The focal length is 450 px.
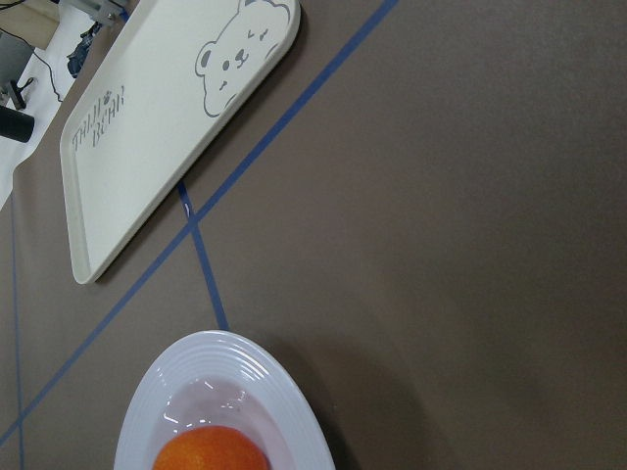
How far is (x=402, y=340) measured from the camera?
0.251 metres

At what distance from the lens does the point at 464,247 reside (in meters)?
0.238

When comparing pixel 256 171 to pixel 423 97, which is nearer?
pixel 423 97

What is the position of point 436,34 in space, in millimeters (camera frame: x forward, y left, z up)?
(274, -74, 121)

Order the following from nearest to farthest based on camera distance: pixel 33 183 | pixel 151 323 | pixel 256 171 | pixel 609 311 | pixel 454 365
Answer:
pixel 609 311 → pixel 454 365 → pixel 256 171 → pixel 151 323 → pixel 33 183

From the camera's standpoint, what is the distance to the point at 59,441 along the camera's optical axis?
0.491m

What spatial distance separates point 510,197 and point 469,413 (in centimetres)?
10.9

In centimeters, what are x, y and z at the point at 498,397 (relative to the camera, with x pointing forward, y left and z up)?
(21.4, -8.7, -7.8)

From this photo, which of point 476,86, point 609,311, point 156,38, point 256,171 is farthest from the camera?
point 156,38

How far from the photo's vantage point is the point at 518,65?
238 millimetres

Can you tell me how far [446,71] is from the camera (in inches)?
10.44

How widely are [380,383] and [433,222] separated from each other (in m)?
0.095

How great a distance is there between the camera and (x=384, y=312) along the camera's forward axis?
0.262 metres

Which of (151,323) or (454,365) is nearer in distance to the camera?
(454,365)

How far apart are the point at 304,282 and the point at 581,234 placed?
0.544 feet

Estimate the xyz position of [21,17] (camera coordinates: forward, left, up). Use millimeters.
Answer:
(1111, 725, 536)

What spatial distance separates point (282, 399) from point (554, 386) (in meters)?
0.138

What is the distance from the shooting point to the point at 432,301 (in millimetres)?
244

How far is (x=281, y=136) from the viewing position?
0.346 m

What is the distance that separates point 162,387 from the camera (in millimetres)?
331

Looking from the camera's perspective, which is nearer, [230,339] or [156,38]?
[230,339]

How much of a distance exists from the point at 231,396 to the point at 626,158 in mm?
257

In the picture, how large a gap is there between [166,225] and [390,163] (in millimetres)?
244
